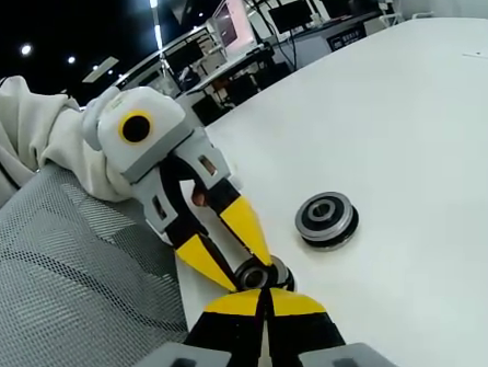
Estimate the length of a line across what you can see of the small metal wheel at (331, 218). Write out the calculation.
Actual size ~ 4.1 cm
Edges: (302, 238), (351, 205)
Size in the image = sqrt((351 - 302)**2 + (238 - 205)**2) = 59 px
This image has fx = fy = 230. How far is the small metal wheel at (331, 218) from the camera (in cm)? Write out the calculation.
Depth = focal length * actual size / size in the image = 230 * 4.1 / 59 = 16.0 cm
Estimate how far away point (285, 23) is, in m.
2.12
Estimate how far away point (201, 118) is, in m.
3.80
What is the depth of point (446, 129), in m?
0.17
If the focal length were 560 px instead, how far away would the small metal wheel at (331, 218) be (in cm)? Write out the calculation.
Depth = focal length * actual size / size in the image = 560 * 4.1 / 59 = 38.9 cm
